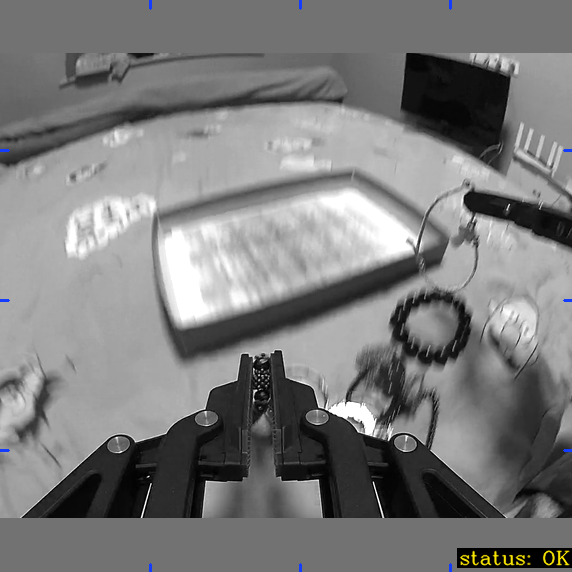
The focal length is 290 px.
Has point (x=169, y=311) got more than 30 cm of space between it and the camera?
no

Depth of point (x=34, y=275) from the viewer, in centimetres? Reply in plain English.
From where the picture was taken, point (x=34, y=275) is about 26.0 cm away.

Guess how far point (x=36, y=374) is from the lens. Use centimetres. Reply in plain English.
The image puts point (x=36, y=374) at a depth of 17.3 cm.

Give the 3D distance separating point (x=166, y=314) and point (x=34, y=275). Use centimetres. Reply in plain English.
As the crow flies, point (x=166, y=314) to point (x=34, y=275) is 21.8 cm.

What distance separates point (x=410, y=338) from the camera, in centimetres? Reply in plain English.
Relative to the camera, point (x=410, y=338) sits at a depth of 22.1 cm.

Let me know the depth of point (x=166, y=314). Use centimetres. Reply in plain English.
Relative to the camera, point (x=166, y=314) sits at a depth of 24.1 cm.

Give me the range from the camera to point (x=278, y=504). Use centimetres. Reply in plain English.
Seen from the camera, point (x=278, y=504) lies at a depth of 13.8 cm.

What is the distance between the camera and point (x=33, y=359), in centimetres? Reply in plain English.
Point (x=33, y=359) has a depth from the camera of 18.4 cm.

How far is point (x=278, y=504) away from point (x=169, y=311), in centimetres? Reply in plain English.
The 3D distance between point (x=278, y=504) and point (x=169, y=311) comes to 15.7 cm.

